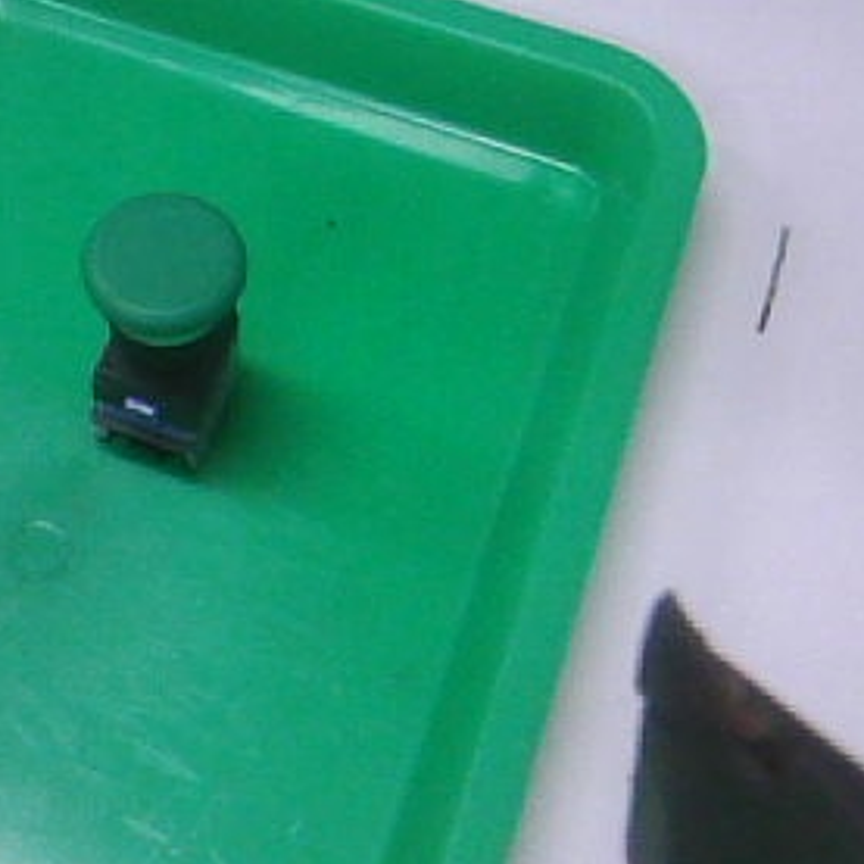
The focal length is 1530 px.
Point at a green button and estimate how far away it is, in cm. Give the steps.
Location: (163, 257)
Opposite edges: (85, 269), (244, 269)
Size in pixels = 244 - 85 = 159 px
True size ≈ 3.6 cm
Distance = focal length * true size / size in pixels = 1530 * 3.6 / 159 = 34.6 cm
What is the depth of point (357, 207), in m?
0.445
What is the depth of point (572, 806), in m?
0.364
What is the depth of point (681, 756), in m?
0.102
